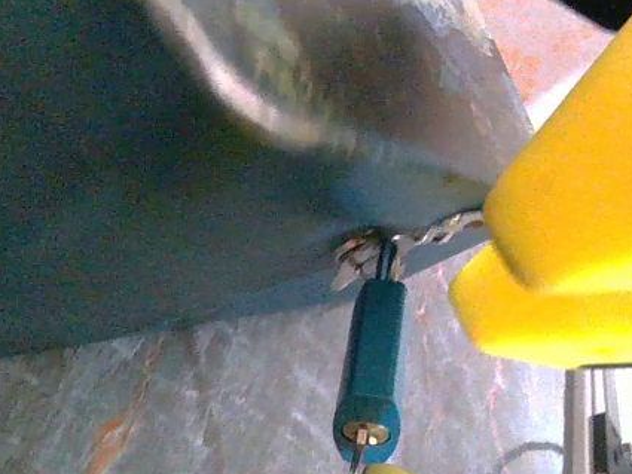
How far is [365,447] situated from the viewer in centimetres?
8.8

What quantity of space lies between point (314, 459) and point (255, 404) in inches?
0.97

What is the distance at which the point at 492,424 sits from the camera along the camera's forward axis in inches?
10.34

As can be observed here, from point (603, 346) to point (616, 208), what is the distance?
0.050 m

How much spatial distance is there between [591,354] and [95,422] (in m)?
0.096

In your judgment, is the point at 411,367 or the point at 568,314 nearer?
the point at 568,314

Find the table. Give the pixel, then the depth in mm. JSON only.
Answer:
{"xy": [103, 434], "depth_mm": 109}

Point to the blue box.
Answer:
(103, 150)

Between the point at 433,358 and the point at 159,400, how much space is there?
144 millimetres

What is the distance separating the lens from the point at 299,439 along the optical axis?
0.151m

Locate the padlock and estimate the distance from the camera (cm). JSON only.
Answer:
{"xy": [372, 351], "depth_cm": 9.2}

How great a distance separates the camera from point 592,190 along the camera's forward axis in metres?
0.068

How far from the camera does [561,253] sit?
7.0 cm

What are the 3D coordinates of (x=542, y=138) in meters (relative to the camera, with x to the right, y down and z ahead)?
(0.029, -0.012, 0.074)

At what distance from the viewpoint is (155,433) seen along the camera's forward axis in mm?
118

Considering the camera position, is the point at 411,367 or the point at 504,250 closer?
the point at 504,250

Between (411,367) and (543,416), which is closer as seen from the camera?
(411,367)

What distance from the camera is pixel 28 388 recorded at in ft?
0.334

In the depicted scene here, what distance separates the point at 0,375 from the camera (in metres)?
0.099

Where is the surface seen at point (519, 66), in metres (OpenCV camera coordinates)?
(0.205, -0.171, 0.590)
